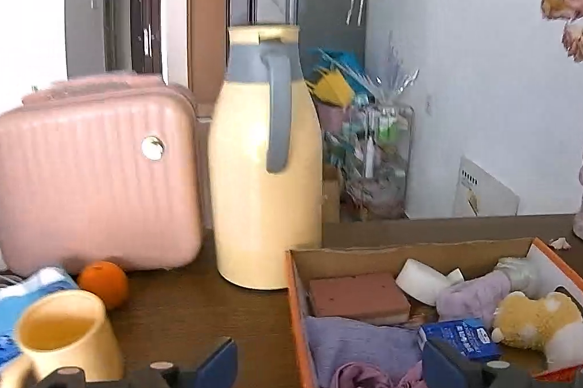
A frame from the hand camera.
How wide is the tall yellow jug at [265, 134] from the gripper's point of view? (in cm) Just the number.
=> 13.2
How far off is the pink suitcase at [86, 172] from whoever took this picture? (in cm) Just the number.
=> 45.5
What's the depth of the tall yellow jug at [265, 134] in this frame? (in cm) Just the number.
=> 43.8
